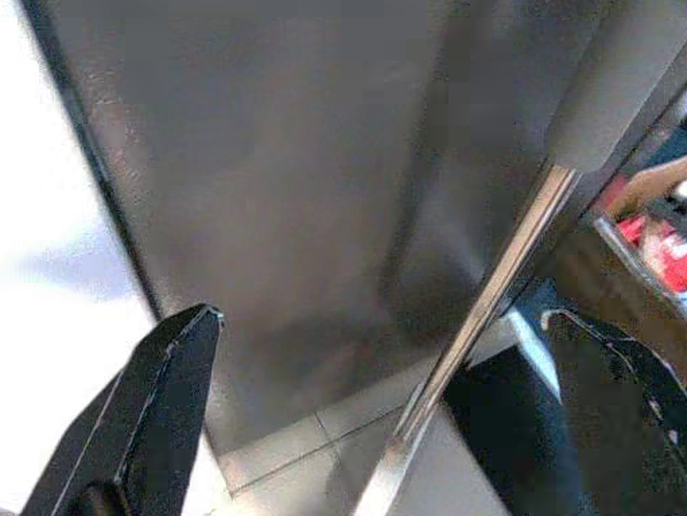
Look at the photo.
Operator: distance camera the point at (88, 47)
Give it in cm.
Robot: 17.6 cm
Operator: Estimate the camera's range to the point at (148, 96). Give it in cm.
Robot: 20.2 cm
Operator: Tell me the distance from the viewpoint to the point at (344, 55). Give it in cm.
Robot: 23.2 cm
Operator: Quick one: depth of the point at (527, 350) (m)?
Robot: 0.872 m
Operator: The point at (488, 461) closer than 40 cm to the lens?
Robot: No
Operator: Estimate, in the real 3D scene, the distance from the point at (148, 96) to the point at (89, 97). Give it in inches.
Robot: 0.8 in
